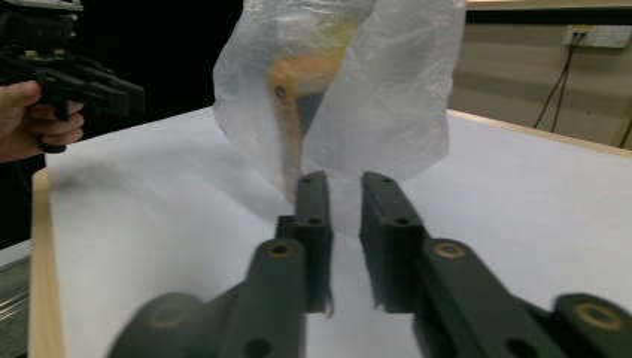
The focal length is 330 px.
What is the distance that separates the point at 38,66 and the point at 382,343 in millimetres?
426

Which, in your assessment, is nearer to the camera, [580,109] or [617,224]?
[617,224]

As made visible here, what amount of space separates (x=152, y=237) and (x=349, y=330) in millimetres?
207

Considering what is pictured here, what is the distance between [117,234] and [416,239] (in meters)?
0.33

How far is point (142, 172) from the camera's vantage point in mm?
425

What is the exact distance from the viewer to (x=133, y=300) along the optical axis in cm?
24.5

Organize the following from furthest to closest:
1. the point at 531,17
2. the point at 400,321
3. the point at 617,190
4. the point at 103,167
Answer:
the point at 531,17
the point at 103,167
the point at 617,190
the point at 400,321

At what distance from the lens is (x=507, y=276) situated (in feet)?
0.75

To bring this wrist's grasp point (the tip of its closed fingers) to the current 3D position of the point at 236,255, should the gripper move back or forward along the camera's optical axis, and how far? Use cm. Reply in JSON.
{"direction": "forward", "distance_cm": 16.2}

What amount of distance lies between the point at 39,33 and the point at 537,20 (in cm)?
116.4

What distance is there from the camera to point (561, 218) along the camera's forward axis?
275mm

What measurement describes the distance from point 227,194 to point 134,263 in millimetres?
113

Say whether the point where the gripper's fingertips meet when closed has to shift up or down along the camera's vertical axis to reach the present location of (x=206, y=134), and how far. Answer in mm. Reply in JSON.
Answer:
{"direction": "up", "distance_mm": 76}

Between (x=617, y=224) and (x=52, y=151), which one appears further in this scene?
(x=52, y=151)

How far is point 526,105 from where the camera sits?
1.38 m

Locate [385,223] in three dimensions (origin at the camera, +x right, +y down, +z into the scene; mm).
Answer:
(16, 10, 76)

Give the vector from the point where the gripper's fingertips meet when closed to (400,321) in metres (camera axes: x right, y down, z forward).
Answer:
(0.046, 0.085, 0.096)

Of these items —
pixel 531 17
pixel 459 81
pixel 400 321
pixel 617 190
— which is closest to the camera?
pixel 400 321

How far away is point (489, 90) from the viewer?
145.1 centimetres

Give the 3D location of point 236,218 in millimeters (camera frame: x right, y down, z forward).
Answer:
(-78, 39, 319)

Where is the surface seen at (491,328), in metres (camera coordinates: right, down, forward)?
(0.026, 0.022, 0.048)

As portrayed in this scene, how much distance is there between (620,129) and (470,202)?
135.4 cm

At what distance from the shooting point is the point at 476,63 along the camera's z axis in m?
1.45

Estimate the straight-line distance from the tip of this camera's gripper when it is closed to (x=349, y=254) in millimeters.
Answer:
161

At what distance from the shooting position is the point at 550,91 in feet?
4.27

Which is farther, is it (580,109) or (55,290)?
(580,109)

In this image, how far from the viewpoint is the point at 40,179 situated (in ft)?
1.44
